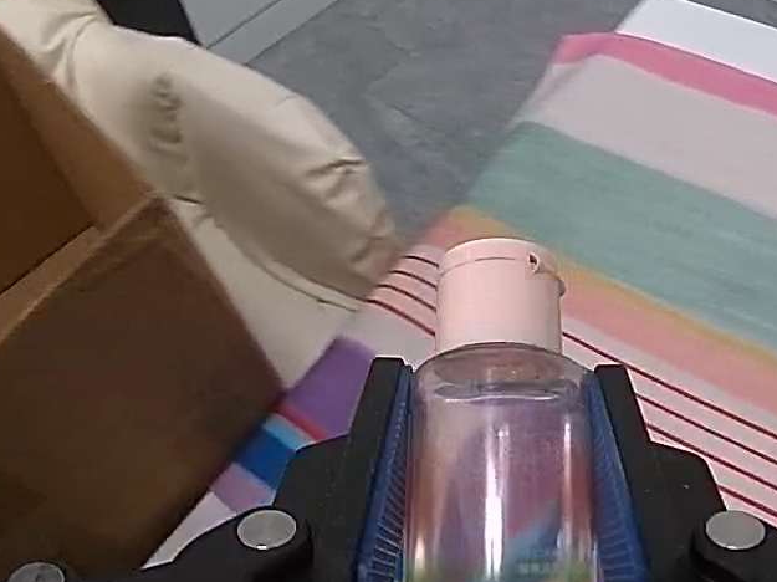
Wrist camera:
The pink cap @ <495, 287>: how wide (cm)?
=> My estimate is 2 centimeters.
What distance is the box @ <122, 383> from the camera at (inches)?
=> 11 inches.
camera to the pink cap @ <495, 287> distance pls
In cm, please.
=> Around 12 centimeters.
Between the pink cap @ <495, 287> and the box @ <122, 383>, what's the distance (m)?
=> Looks like 0.24 meters.
